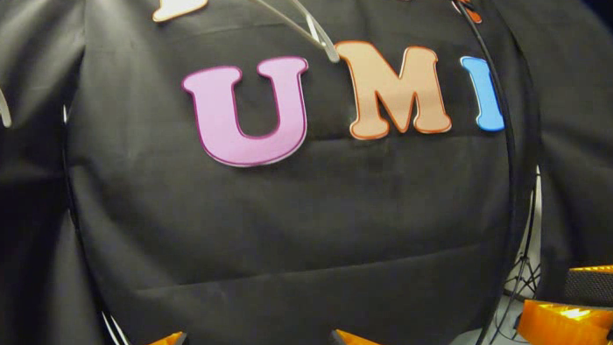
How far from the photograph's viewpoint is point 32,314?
10.90 inches

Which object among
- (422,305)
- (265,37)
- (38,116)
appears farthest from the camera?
(422,305)

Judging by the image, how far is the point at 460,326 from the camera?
0.798 meters

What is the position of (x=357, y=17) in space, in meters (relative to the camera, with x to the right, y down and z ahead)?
(0.164, -0.493, 0.666)

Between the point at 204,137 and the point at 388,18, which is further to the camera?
the point at 388,18

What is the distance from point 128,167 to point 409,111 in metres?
0.689

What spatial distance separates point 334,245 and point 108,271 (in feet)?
1.795

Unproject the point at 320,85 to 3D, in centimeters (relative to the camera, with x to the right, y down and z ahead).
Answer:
(3.8, -23.4, 63.5)

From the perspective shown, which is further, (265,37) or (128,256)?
(265,37)

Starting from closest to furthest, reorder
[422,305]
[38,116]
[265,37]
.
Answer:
[38,116]
[265,37]
[422,305]

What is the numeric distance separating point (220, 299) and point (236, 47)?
0.695 m

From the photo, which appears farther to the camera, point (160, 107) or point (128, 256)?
point (160, 107)

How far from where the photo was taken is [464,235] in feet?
2.336

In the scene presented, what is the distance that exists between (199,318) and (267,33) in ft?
2.692

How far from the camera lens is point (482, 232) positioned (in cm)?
73.4

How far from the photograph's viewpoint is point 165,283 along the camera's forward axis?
0.532 m

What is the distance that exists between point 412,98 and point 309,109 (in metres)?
0.275

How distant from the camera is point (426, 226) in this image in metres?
0.683

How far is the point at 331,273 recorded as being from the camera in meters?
0.630

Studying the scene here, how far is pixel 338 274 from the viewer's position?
0.635 metres

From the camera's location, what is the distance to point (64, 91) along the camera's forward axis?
0.459 metres

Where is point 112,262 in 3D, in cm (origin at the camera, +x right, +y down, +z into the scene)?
(-44.0, 22.4, 49.5)

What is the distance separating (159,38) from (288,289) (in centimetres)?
79.8
